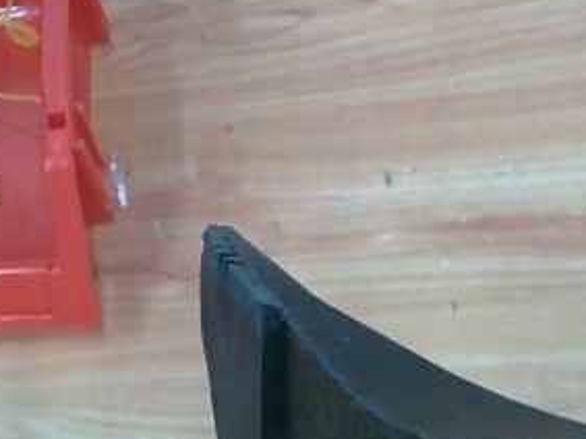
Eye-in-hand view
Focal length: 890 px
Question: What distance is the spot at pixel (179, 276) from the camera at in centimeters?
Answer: 35.1 centimetres.

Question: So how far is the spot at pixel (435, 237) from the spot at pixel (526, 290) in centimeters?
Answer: 3.5 centimetres.

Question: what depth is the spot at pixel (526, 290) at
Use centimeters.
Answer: 34.4 centimetres.

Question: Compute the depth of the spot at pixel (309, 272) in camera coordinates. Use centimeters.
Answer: 35.0 centimetres.

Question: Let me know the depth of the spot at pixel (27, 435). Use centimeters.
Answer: 32.9 centimetres.

